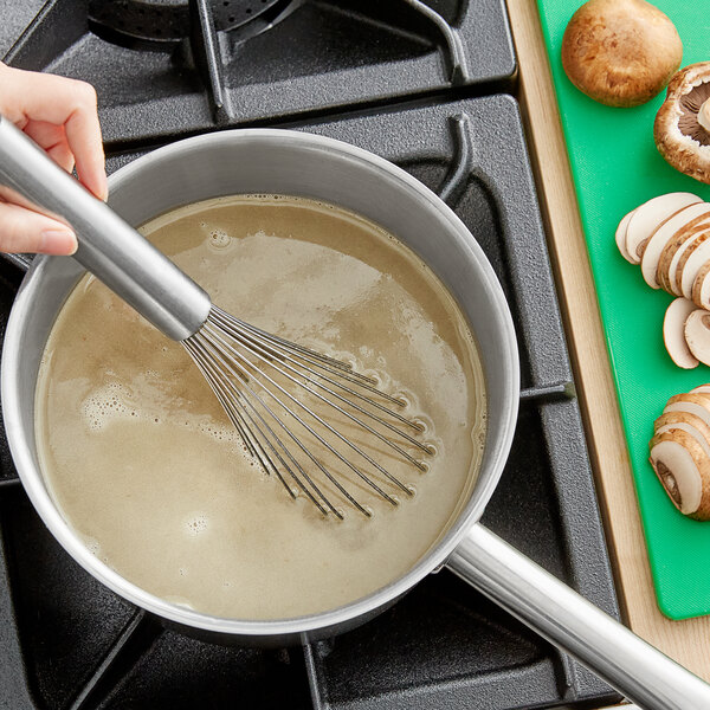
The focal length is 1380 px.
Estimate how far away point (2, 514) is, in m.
0.60
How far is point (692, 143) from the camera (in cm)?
63.1
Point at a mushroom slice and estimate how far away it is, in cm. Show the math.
Location: (677, 253)
Edges: (660, 286), (698, 217)
Apparent span = √((698 − 660)² + (286 − 217)²) = 79 px
Physical span ≈ 3.6 cm
Depth = focal length × physical span / apparent span = 1380 × 3.6 / 79 = 62.9 cm
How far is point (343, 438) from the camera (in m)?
0.56
